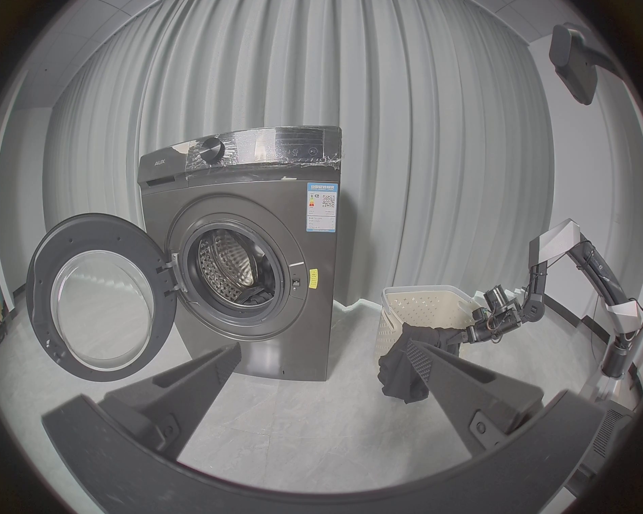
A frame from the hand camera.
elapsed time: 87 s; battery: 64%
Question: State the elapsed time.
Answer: 87 s

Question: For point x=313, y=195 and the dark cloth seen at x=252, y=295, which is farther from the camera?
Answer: the dark cloth seen at x=252, y=295

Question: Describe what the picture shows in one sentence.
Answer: A robot arm holds a dark cloth at a pale laundry basket beside a dark grey front-loading washing machine with its door open, in front of a long curtain.

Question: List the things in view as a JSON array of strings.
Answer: ["washing machine", "laundry basket", "dark cloth", "robot arm", "gripper jaws", "curtain"]

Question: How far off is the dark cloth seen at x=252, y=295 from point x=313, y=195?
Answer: 46.4 centimeters

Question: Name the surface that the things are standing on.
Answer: A pale, smooth floor

